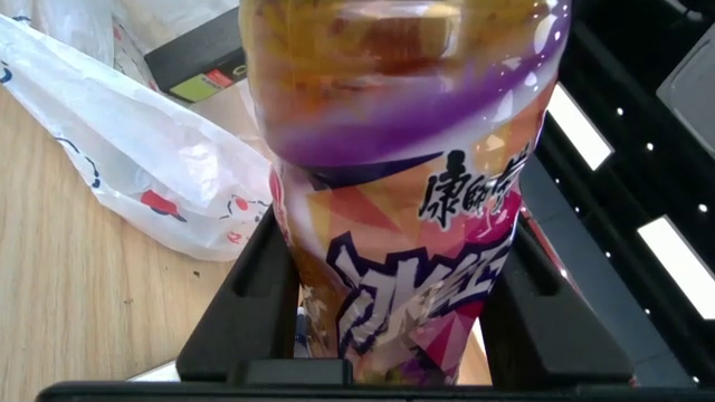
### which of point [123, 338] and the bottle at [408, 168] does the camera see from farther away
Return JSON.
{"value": "point [123, 338]"}

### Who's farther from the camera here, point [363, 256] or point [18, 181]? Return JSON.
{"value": "point [18, 181]"}

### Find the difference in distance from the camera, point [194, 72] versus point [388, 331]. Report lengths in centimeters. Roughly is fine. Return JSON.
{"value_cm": 26}

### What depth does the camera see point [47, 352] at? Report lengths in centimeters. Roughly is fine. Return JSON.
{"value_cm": 14}

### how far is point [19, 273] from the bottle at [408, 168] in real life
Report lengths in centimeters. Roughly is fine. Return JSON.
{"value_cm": 17}

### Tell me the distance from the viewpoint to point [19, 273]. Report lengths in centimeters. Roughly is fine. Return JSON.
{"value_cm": 15}

